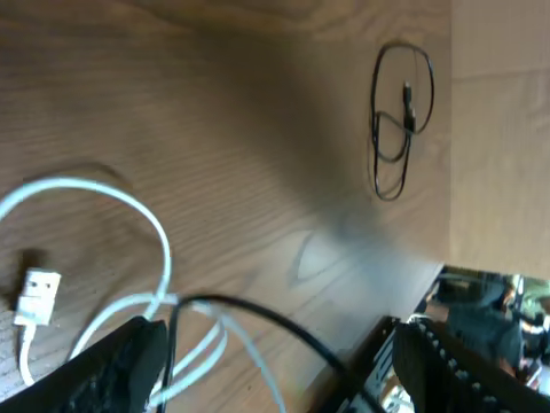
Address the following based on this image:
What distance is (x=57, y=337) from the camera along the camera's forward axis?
7.52 inches

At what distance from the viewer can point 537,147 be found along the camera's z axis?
0.683 metres

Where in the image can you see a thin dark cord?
(273,317)

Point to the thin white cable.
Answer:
(62,182)

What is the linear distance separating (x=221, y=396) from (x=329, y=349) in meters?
0.171

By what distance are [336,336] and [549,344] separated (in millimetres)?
2043

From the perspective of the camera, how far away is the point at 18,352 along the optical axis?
0.583 feet

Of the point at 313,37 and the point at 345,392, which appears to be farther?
the point at 345,392

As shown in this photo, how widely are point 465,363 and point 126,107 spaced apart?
20.3 centimetres

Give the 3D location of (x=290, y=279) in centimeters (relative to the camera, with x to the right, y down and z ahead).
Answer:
(1.5, 6.9, 35.2)

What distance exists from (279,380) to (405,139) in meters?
0.387

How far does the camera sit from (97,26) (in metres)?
0.192

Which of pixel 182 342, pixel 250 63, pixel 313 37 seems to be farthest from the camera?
pixel 313 37

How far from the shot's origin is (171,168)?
236 mm

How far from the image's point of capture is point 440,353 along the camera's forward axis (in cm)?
7.6

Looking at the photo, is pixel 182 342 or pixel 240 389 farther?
pixel 240 389

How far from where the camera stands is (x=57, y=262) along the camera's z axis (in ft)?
0.616

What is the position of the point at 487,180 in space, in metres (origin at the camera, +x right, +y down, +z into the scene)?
(0.437, -0.053, 0.752)

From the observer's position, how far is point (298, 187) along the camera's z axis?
349mm
